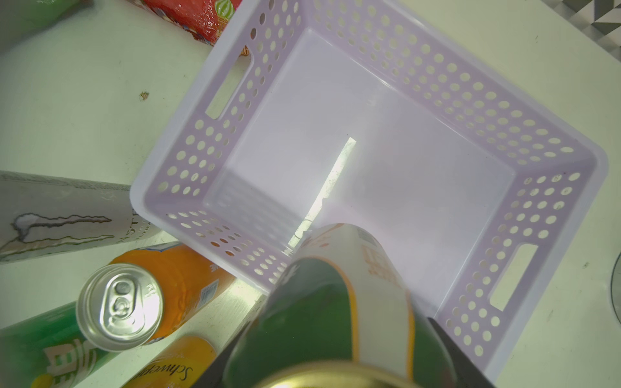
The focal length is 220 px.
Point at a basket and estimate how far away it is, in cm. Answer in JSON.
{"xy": [436, 83], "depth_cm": 22.4}
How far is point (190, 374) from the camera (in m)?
0.207
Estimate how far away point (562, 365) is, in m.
0.282
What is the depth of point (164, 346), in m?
0.251
